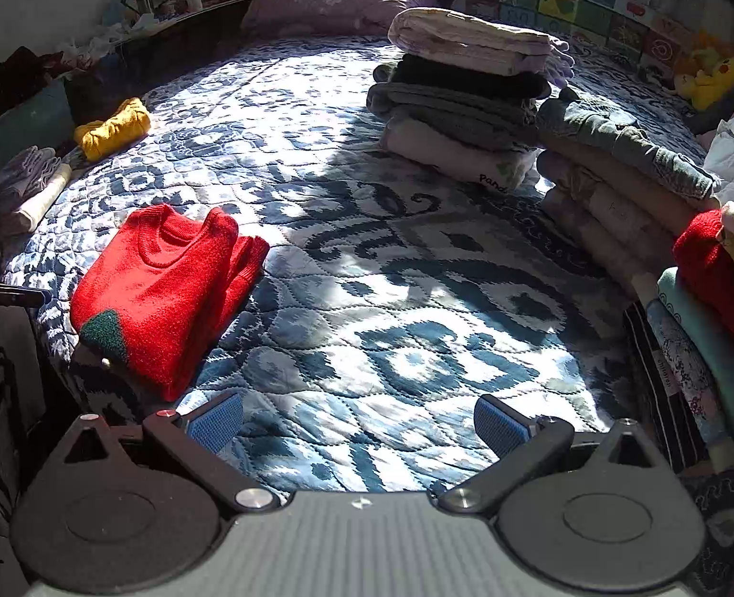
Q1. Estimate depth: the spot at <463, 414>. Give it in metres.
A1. From the viewpoint of this photo, the spot at <463, 414> is 0.261 m away.

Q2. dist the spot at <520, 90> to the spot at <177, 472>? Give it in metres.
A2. The segment joining the spot at <520, 90> and the spot at <177, 472> has a length of 0.483 m.

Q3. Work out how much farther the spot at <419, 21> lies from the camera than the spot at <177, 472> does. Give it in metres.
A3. Along the optical axis, the spot at <419, 21> is offset behind the spot at <177, 472> by 0.311 m.

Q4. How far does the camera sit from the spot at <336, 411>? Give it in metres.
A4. The range from the camera to the spot at <336, 411> is 0.268 m.

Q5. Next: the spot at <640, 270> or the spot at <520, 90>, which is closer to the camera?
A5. Of the spot at <520, 90> and the spot at <640, 270>, the one nearer the lens is the spot at <640, 270>.

